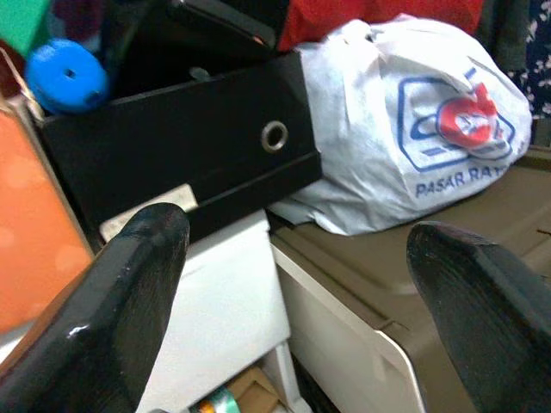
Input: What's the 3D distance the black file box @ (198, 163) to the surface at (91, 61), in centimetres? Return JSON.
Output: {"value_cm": 10.3}
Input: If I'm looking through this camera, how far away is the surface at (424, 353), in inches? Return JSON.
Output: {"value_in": 9.5}
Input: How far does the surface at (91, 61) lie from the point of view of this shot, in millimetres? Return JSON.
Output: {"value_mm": 227}
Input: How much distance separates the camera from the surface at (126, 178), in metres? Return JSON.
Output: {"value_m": 0.262}
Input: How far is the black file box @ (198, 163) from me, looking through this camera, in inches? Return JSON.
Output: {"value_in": 11.4}
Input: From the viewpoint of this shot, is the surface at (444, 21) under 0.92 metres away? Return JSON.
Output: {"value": true}
